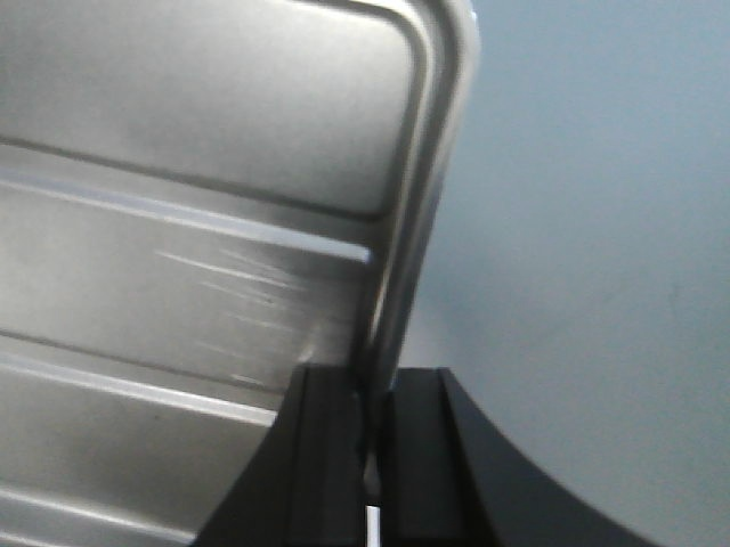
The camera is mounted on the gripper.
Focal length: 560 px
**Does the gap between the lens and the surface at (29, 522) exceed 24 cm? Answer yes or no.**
no

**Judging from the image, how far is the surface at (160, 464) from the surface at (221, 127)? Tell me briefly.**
approx 8.3 cm

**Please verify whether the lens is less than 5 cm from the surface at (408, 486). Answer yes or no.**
no

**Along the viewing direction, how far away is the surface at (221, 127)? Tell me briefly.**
The surface at (221, 127) sits about 10.8 cm away.

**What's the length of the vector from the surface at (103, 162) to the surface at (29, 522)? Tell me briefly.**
About 9.9 cm, straight-line.

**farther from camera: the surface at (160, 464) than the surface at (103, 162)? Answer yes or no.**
yes

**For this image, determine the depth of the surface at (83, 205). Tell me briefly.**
Somewhere near 11.7 cm.

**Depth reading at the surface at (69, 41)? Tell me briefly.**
10.6 cm or so.

